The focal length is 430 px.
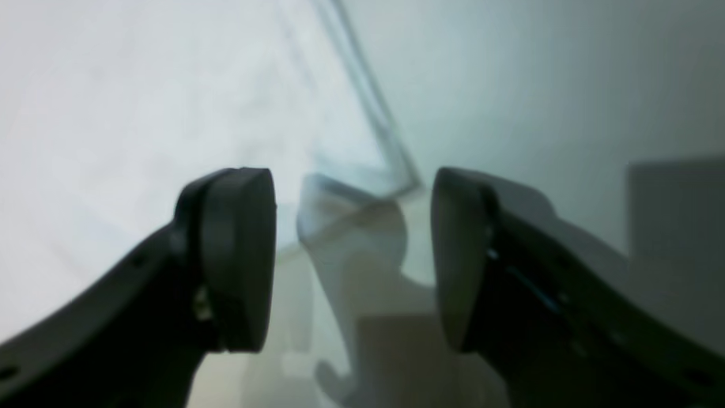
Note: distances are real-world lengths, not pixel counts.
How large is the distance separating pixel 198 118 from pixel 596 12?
0.411ft

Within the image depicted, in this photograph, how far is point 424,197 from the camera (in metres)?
0.128

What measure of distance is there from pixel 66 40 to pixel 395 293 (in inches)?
6.28

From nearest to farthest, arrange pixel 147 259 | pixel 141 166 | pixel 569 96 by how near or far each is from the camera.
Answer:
pixel 147 259
pixel 569 96
pixel 141 166

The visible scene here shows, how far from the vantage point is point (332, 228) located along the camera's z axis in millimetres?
141

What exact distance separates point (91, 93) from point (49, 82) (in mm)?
24

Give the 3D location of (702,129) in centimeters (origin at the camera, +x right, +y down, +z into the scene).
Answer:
(8.1, -1.8, 10.1)

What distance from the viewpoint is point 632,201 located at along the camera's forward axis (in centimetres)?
10.8

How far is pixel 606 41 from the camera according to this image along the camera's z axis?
0.346 feet

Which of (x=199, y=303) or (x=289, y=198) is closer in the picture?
(x=199, y=303)

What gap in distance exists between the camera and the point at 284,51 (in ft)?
0.456

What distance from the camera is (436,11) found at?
4.73 inches

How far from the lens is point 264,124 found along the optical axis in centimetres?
14.5

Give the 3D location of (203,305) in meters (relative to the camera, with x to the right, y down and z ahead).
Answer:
(-0.031, 0.020, 0.084)

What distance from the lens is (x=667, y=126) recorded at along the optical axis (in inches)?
4.07

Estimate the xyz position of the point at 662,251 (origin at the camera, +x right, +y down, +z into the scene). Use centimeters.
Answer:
(7.6, 1.2, 10.7)

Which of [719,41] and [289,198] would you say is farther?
[289,198]

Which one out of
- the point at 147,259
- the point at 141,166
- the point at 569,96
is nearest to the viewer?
the point at 147,259

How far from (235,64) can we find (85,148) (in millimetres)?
79

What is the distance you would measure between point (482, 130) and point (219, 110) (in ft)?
0.290

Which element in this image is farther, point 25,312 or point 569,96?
point 25,312

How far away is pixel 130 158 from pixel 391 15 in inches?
4.44

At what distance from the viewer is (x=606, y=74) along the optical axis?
0.350 ft
